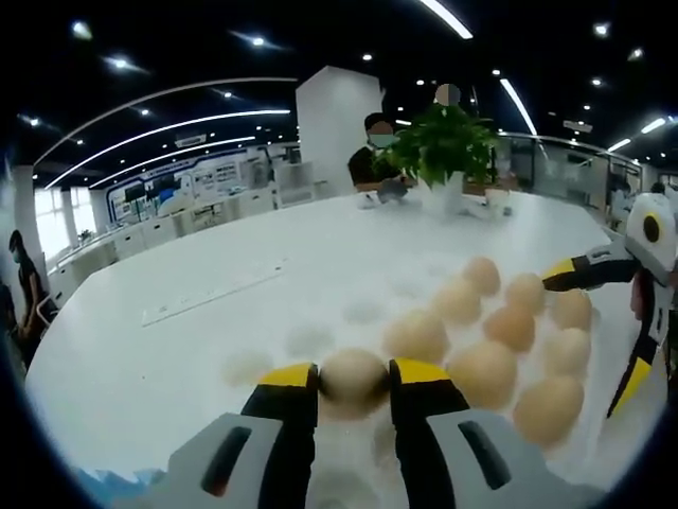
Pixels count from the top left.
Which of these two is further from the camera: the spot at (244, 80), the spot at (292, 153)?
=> the spot at (292, 153)
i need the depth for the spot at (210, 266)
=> approximately 38.5 cm
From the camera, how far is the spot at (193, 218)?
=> approximately 216.7 cm
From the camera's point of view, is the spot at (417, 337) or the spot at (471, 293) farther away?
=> the spot at (471, 293)
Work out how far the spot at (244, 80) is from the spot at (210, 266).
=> approximately 383.7 cm
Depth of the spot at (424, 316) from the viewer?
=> approximately 13.2 cm
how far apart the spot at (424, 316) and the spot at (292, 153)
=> approximately 533.1 cm
